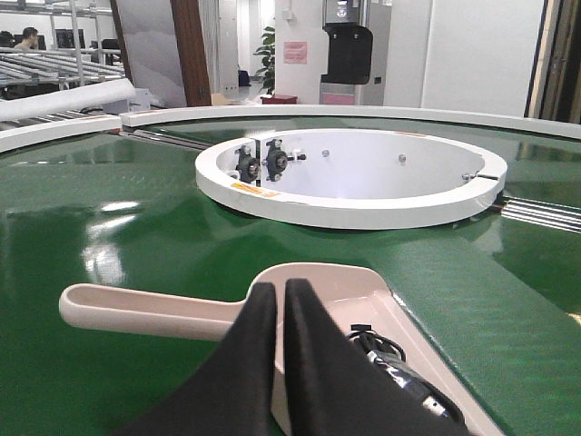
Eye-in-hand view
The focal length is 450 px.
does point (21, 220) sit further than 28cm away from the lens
Yes
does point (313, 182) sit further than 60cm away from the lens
Yes
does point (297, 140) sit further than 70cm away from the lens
Yes
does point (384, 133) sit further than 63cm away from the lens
Yes
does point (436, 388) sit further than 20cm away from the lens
Yes
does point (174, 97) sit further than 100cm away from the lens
Yes
